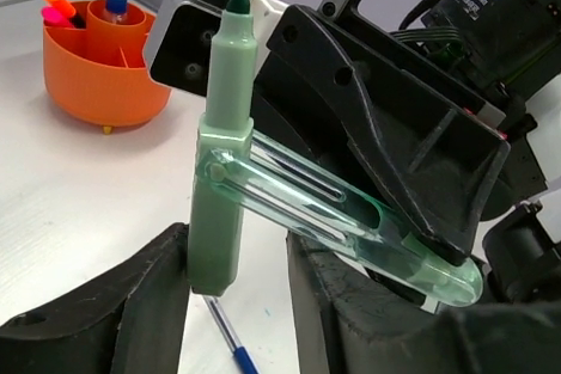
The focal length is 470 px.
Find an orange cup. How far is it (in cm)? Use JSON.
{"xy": [98, 80], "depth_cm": 48.1}
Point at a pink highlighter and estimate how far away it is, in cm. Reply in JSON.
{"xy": [53, 17], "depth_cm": 49.1}
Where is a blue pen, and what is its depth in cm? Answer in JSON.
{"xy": [242, 355], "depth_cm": 38.2}
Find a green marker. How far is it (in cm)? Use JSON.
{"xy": [225, 128], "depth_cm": 11.1}
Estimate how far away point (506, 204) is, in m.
0.281
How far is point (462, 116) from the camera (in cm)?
16.9
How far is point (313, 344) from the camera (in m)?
0.085
